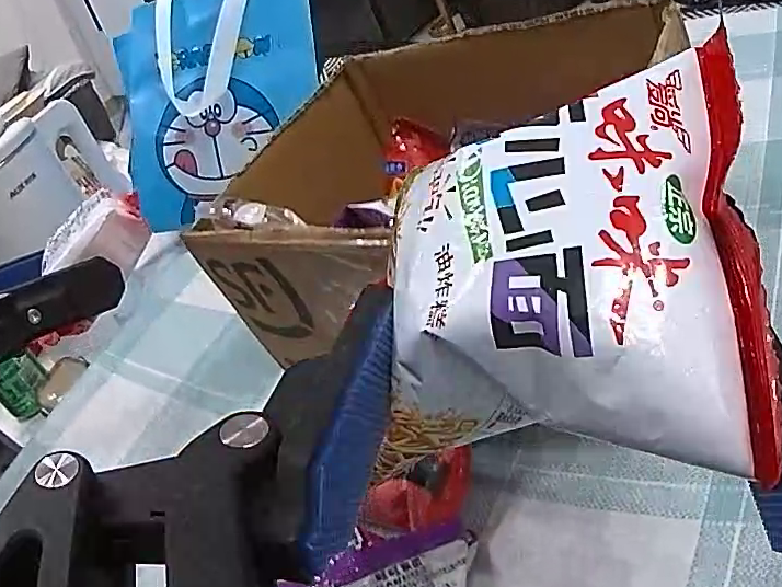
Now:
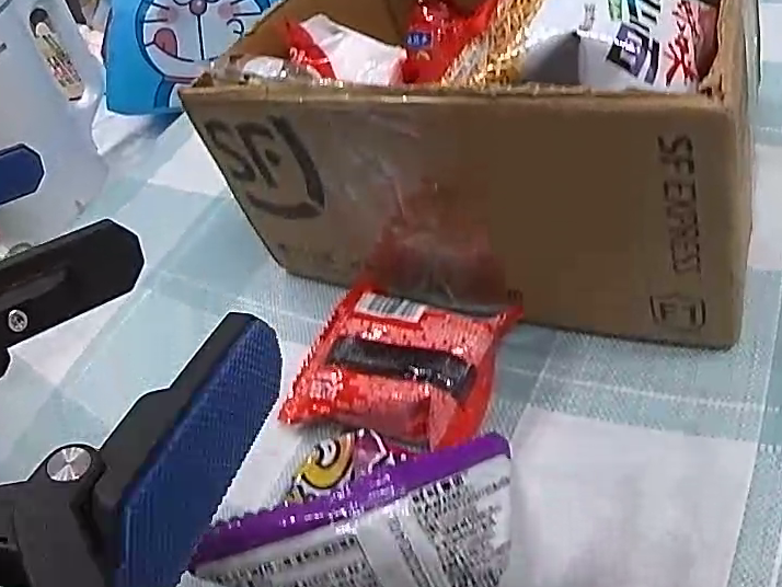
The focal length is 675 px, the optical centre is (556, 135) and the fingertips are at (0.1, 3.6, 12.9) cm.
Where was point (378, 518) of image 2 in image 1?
out of view
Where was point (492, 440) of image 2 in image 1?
[450, 528]
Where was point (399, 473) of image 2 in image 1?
[364, 556]
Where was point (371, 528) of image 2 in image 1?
out of view
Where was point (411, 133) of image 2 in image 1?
[370, 270]
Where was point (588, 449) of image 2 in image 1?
[549, 529]
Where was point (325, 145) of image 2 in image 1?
[305, 280]
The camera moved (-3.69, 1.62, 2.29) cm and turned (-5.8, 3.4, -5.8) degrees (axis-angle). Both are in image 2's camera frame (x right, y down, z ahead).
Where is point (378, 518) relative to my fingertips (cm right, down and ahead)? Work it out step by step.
Same point in image 1: out of view, so can't triangulate
Depth: about 12.7 cm
Right of the camera: about -3.9 cm
Down from the camera: about 8.4 cm
From the fingertips = (right, down, depth) - fingertips = (-3.9, 8.4, 12.7) - (0.1, 3.6, 12.9) = (-4.0, 4.8, -0.2) cm
Between the fingers? no
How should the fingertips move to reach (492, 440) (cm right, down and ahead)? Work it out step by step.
Same point in image 1: (450, 528)
Lens distortion: too large to triangulate
Depth: about 15.7 cm
Right of the camera: about -1.6 cm
Down from the camera: about 7.7 cm
From the fingertips = (right, down, depth) - fingertips = (-1.6, 7.7, 15.7) - (0.1, 3.6, 12.9) = (-1.7, 4.1, 2.8) cm
Between the fingers? no
